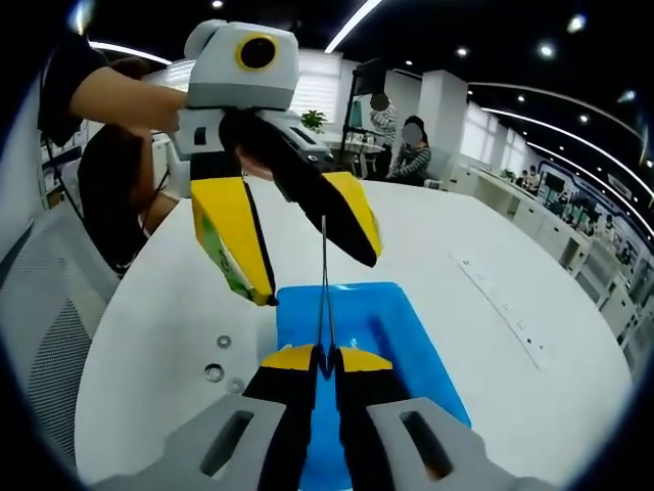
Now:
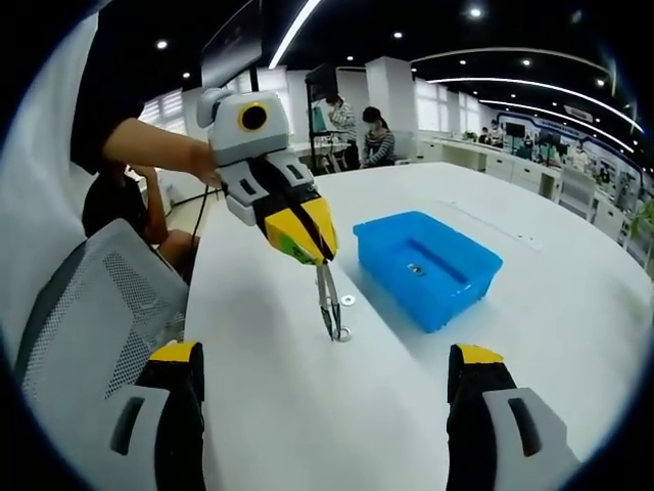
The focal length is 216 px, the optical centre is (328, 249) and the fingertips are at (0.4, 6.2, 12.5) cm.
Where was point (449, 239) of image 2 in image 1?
[413, 339]
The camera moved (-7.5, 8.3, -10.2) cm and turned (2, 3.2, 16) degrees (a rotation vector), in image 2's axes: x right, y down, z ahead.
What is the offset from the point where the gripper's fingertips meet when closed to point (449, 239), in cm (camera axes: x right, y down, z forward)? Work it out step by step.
Match in image 1: (413, 339)
Lens distortion: too large to triangulate
Depth by eye ≈ 26.6 cm
Right of the camera ≈ 16.8 cm
Down from the camera ≈ -1.3 cm
From the fingertips = (right, down, depth) − fingertips = (16.8, -1.3, 26.6) − (0.4, 6.2, 12.5) = (16.4, -7.5, 14.1) cm
Between the fingers? no
